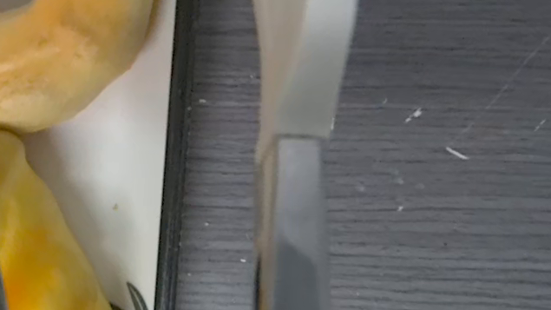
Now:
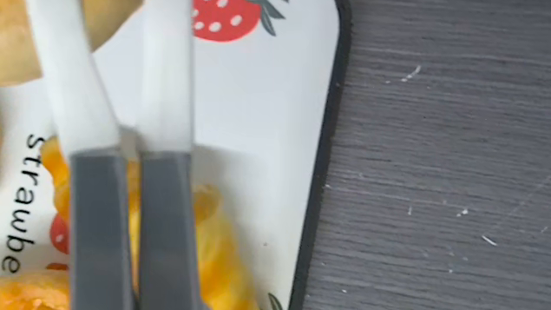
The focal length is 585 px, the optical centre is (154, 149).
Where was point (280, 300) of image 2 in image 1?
[143, 292]
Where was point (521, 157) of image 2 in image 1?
[502, 13]
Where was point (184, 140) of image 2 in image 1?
moved
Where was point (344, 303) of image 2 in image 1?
[244, 279]
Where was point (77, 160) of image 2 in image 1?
moved
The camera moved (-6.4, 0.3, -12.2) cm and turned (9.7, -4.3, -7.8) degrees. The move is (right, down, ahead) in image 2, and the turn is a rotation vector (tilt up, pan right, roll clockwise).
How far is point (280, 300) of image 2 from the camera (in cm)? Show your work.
Match in image 1: (143, 292)
Lens distortion: small, but non-square pixels can throw off triangulation
Depth by eye ≈ 30.4 cm
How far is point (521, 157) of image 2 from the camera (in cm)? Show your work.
Match in image 1: (502, 13)
Lens distortion: small, but non-square pixels can throw off triangulation
Depth by eye ≈ 30.0 cm
